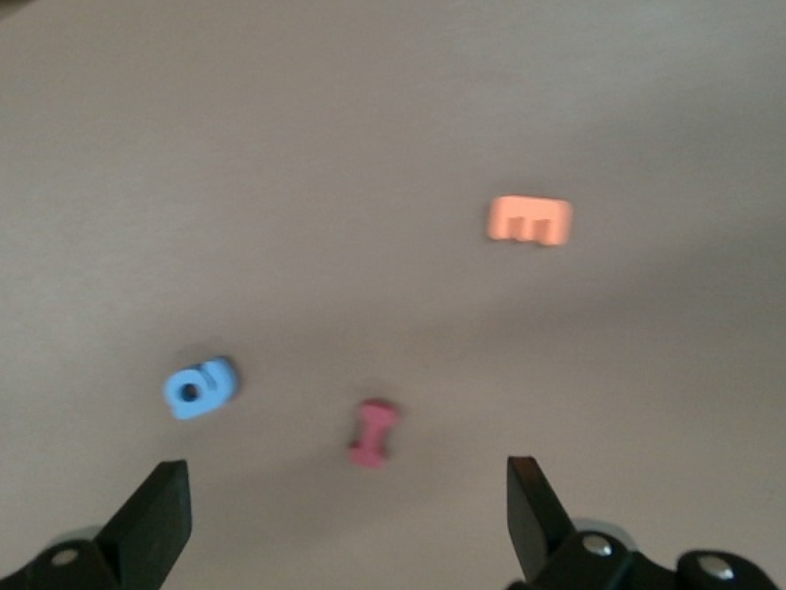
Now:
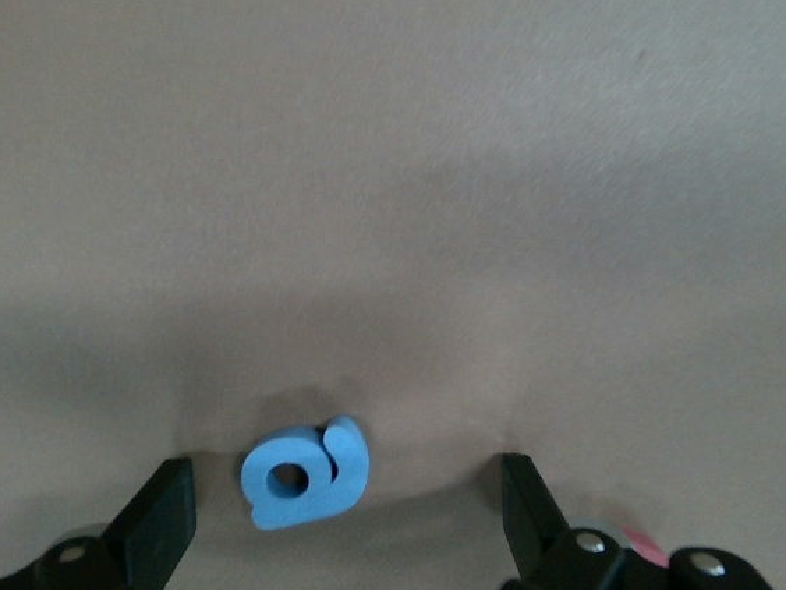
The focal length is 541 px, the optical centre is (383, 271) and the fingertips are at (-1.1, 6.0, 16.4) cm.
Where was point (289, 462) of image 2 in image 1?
[190, 383]
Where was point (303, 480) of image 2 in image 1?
[197, 392]
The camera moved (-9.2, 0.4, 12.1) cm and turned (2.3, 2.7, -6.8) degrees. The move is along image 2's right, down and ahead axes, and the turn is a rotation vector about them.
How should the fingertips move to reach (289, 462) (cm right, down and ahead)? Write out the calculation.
Same point in image 1: (190, 383)
Lens distortion: small
Corrected for the turn = (190, 383) rotated by (-2.3, -2.7, 6.8) degrees = (145, 382)
Disparity in x = 145 - 289 = -144 px
Pixels from centre = 145 - 383 = -238 px
Depth = (focal length * move right - pixels from centre * move ahead) / disparity = (541 * (-9.2) - (-238) * 12.1) / (-144) = (-4977.2 - (-2879.8)) / (-144) = -2097.4 / (-144) = 14.6 cm
Right of the camera = (x - centre x) * depth / focal length = (289 - 383) * 14.6 / 541 = -2.5 cm
Down from the camera = (y - centre y) * depth / focal length = (462 - 271) * 14.6 / 541 = 5.2 cm
From the fingertips = (right, down, depth) - fingertips = (-2.5, 5.2, 14.6) - (-1.1, 6.0, 16.4) = (-1.4, -0.8, -1.8) cm
Between the fingers? maybe
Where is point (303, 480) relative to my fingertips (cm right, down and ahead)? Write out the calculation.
Same point in image 1: (197, 392)
Lens distortion: small
Corrected for the turn = (197, 392) rotated by (-2.3, -2.7, 6.8) degrees = (151, 392)
Disparity in x = 151 - 303 = -152 px
Pixels from centre = 151 - 383 = -232 px
Depth = (focal length * move right - pixels from centre * move ahead) / disparity = (541 * (-9.2) - (-232) * 12.1) / (-152) = (-4977.2 - (-2807.2)) / (-152) = -2170 / (-152) = 14.3 cm
Right of the camera = (x - centre x) * depth / focal length = (303 - 383) * 14.3 / 541 = -2.1 cm
Down from the camera = (y - centre y) * depth / focal length = (480 - 271) * 14.3 / 541 = 5.5 cm
From the fingertips = (right, down, depth) - fingertips = (-2.1, 5.5, 14.3) - (-1.1, 6.0, 16.4) = (-1.0, -0.5, -2.1) cm
Between the fingers? yes
